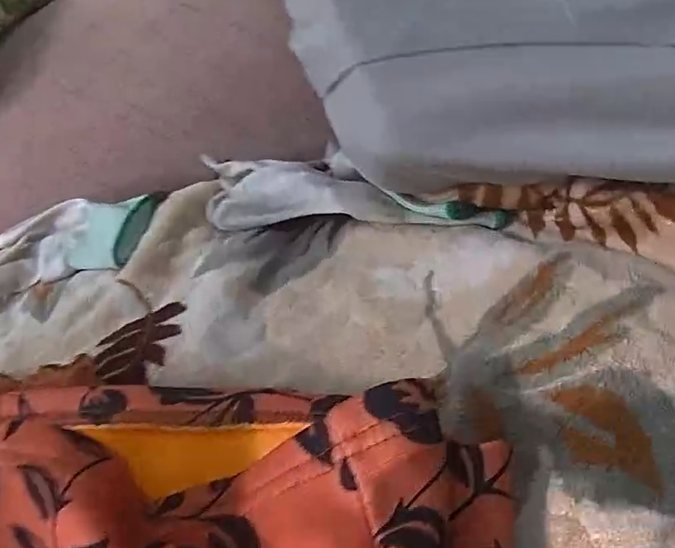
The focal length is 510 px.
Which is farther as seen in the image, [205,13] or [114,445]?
[205,13]

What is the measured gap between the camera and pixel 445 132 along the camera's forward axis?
205 mm

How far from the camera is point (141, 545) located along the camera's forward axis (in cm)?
15.1

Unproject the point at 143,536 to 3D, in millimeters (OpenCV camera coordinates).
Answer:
(-71, 91, 155)

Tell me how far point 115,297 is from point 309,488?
206 mm

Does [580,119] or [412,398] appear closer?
[412,398]

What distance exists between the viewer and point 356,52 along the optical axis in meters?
0.205

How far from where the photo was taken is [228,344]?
0.251 metres

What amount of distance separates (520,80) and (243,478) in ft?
0.635

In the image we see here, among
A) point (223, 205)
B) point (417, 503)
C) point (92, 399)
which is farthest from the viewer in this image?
point (223, 205)

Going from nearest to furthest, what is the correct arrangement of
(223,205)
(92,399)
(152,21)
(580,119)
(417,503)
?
1. (417,503)
2. (580,119)
3. (92,399)
4. (223,205)
5. (152,21)

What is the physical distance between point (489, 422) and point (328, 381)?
0.242 feet

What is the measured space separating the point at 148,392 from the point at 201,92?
0.737 feet

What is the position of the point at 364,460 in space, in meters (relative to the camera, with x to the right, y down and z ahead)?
(0.009, 0.059, 0.153)

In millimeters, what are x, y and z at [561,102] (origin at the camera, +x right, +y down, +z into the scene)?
(92, -78, 194)

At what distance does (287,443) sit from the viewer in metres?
0.174

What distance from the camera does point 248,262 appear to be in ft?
0.940

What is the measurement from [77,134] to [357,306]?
0.939 feet

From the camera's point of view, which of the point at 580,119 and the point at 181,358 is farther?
the point at 181,358

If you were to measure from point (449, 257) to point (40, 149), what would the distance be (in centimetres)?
34.8

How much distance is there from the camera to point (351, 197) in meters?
0.279

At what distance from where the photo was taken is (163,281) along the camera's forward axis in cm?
30.0

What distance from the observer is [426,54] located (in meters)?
0.200
